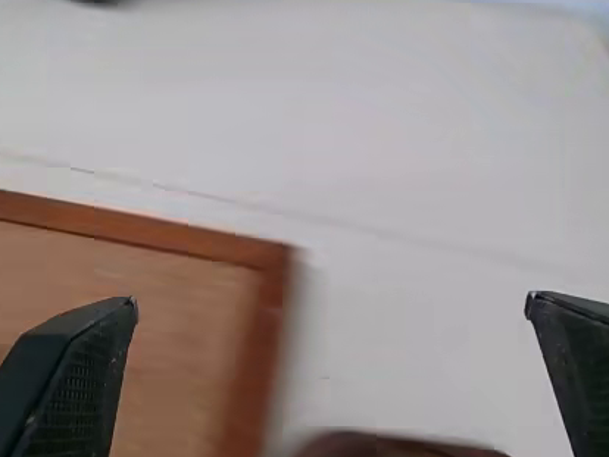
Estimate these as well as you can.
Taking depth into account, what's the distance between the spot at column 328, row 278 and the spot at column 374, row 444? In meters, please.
0.089 m
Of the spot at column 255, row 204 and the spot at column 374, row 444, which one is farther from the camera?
the spot at column 255, row 204
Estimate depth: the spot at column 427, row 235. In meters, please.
0.300 m
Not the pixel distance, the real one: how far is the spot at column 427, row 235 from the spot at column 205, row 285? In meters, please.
0.125 m
